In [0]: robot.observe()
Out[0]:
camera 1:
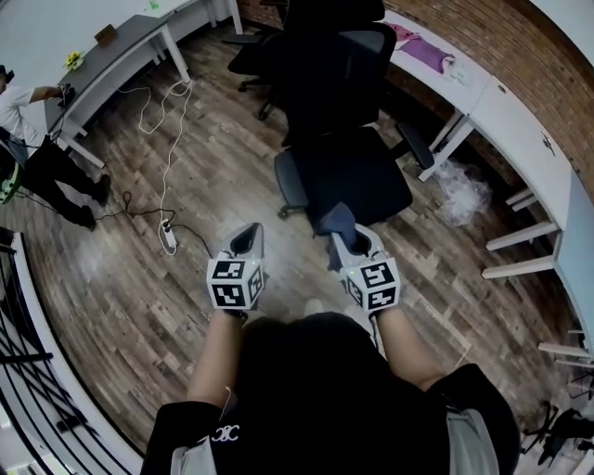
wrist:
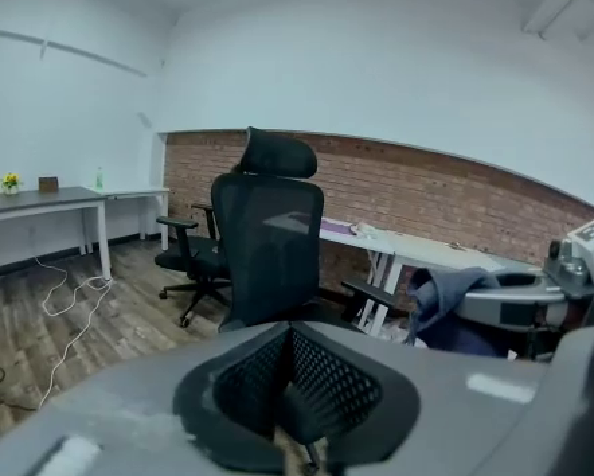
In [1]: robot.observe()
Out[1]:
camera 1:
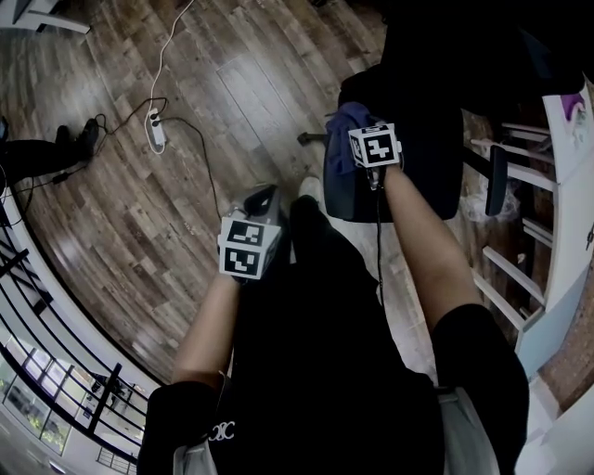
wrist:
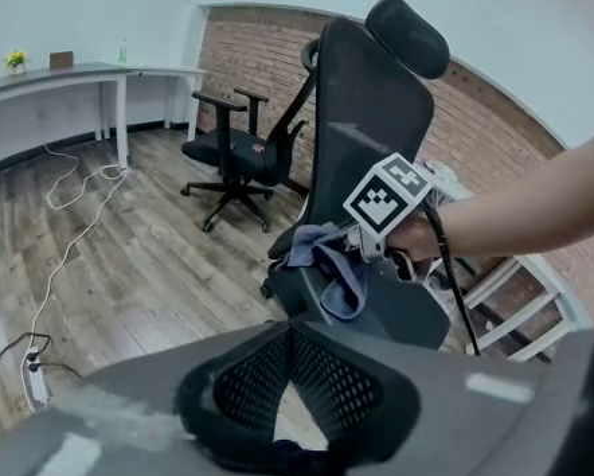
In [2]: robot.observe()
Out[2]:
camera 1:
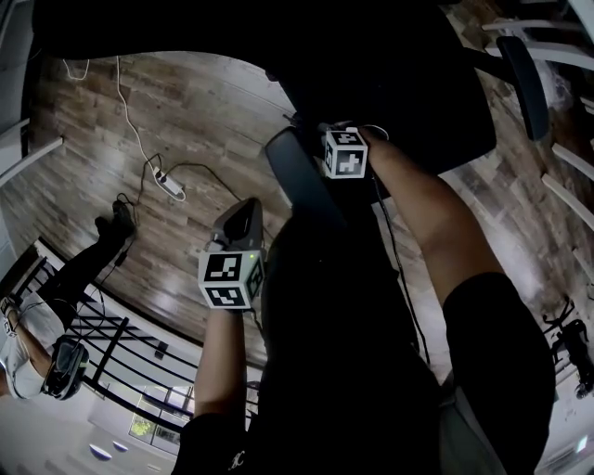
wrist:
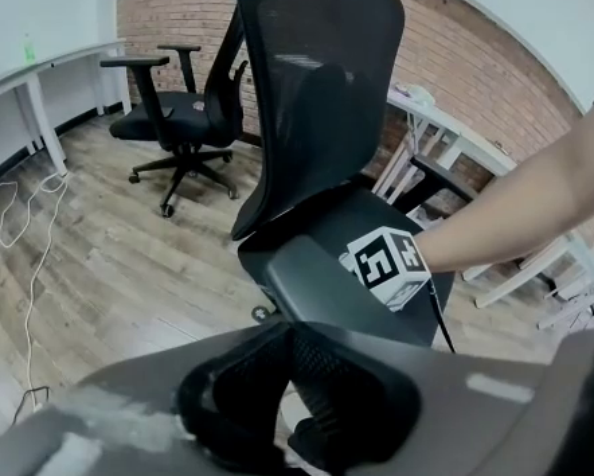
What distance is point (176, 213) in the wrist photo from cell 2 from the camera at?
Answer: Roughly 0.94 m.
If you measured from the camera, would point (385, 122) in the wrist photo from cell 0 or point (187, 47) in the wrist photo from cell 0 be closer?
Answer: Point (385, 122) in the wrist photo from cell 0.
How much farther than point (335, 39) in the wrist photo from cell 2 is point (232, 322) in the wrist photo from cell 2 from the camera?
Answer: Roughly 0.49 m.
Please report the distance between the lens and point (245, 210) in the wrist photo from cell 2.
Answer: Roughly 0.38 m.
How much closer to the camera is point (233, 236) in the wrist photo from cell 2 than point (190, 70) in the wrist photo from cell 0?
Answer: 1.22 m.
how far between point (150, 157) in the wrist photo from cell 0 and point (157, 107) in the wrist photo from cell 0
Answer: Roughly 0.64 m.
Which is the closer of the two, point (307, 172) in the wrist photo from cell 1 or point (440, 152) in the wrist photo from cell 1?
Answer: Point (440, 152) in the wrist photo from cell 1.
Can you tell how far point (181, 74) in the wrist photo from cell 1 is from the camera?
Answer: Roughly 1.25 m.
